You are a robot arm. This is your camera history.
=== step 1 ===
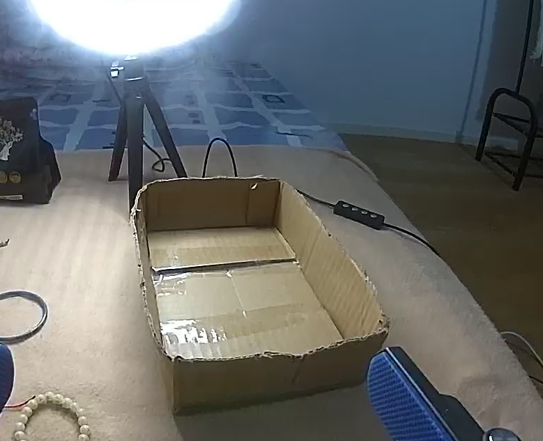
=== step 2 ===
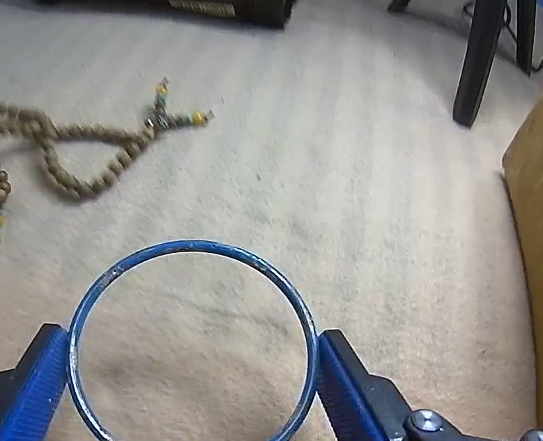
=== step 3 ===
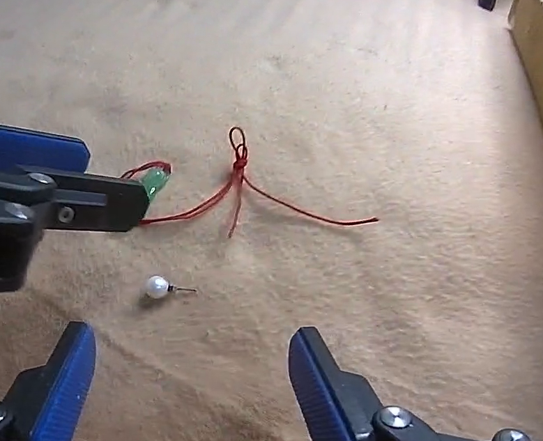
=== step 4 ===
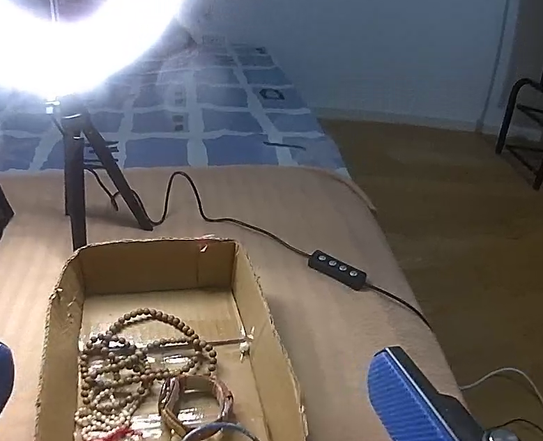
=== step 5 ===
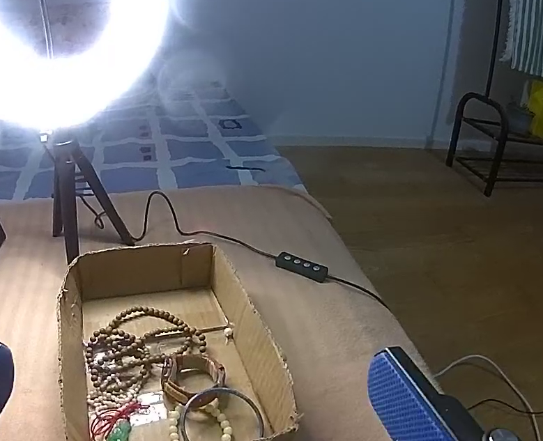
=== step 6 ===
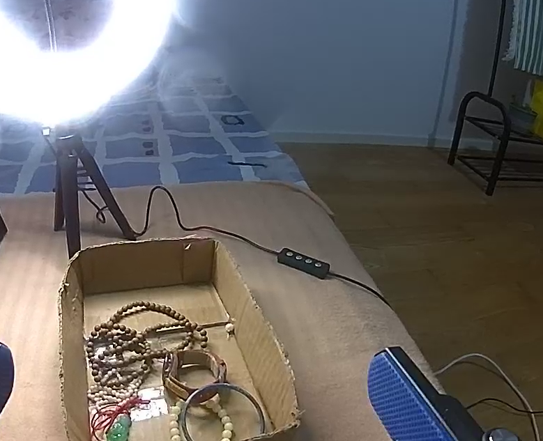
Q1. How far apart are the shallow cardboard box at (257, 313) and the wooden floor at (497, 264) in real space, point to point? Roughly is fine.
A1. about 115 cm

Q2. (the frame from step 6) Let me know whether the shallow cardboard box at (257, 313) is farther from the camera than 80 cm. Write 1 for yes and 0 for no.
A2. 0

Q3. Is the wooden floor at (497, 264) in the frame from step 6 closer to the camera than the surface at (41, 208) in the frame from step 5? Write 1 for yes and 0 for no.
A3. 0

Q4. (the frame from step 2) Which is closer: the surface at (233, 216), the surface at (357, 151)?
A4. the surface at (233, 216)

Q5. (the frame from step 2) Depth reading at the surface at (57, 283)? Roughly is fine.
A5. about 15 cm

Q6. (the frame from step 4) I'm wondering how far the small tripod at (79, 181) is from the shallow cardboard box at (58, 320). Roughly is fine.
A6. about 17 cm

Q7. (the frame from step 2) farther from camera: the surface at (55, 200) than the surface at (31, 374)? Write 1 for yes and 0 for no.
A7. 1

